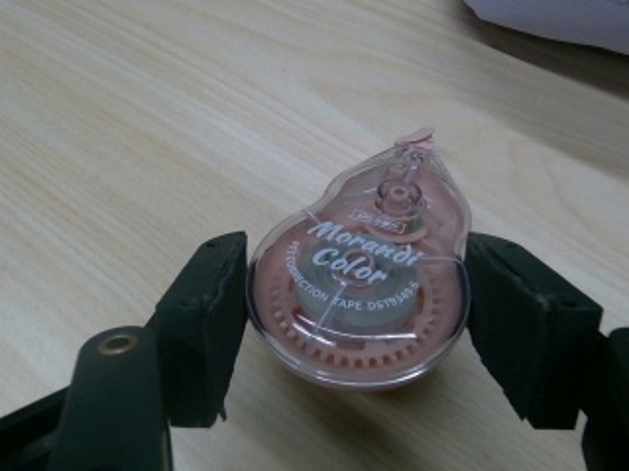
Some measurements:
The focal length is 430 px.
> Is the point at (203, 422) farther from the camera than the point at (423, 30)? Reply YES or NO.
NO
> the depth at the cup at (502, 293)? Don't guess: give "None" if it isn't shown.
None
